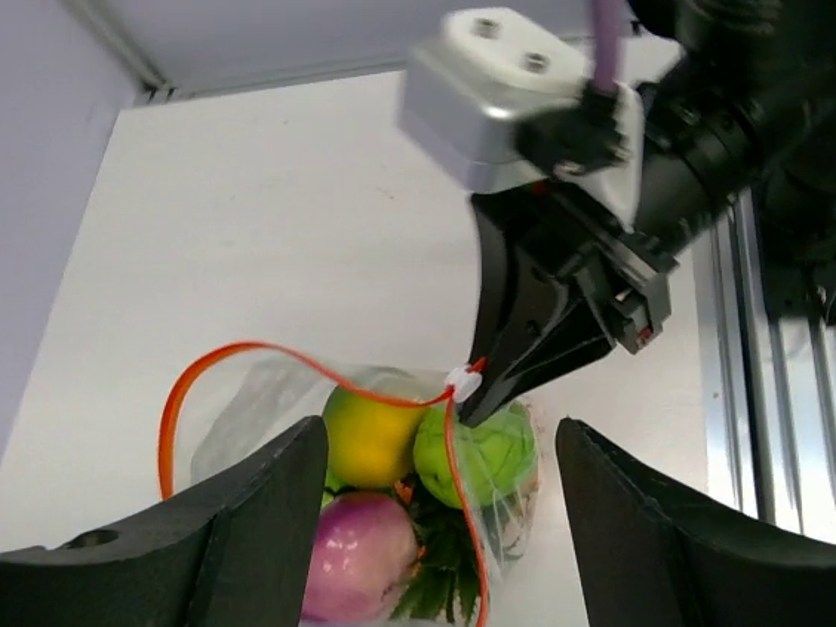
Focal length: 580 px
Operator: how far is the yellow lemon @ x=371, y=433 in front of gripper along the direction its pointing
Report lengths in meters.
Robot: 0.095 meters.
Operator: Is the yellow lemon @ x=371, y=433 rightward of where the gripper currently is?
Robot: No.
